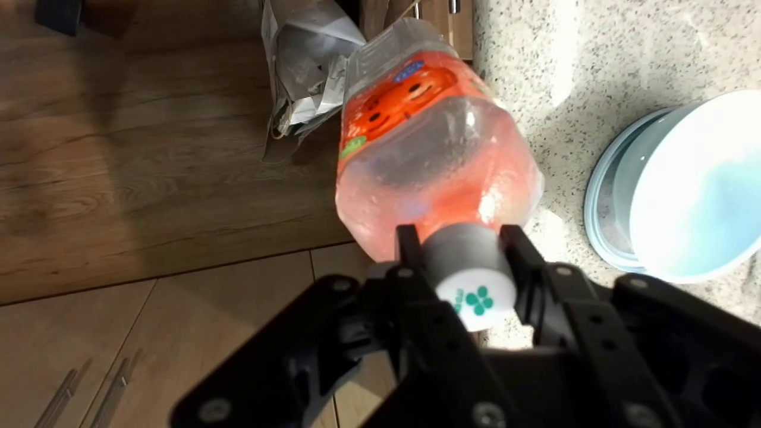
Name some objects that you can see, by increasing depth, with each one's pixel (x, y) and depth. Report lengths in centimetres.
- light blue bowl: [686, 191], 45.8 cm
- wooden cabinet: [357, 400], 69.8 cm
- wooden cabinet: [57, 352], 88.9 cm
- wooden cabinet: [189, 323], 95.1 cm

